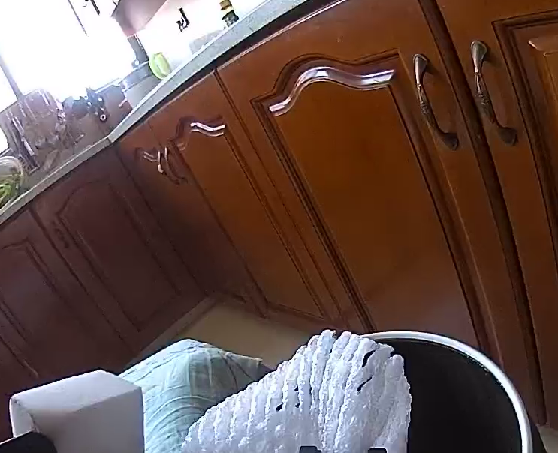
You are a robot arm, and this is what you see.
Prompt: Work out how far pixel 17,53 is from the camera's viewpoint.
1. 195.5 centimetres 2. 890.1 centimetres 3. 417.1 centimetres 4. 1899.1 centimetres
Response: 1.

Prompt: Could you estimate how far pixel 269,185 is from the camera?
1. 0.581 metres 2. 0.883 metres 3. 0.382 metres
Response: 2.

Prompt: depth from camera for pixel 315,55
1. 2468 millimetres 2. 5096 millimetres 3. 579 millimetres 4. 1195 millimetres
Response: 3.

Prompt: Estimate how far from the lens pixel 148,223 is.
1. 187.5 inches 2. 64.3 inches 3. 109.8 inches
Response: 2.

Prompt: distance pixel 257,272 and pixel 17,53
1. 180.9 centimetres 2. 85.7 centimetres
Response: 1.

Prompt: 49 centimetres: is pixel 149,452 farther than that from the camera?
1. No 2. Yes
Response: 1.

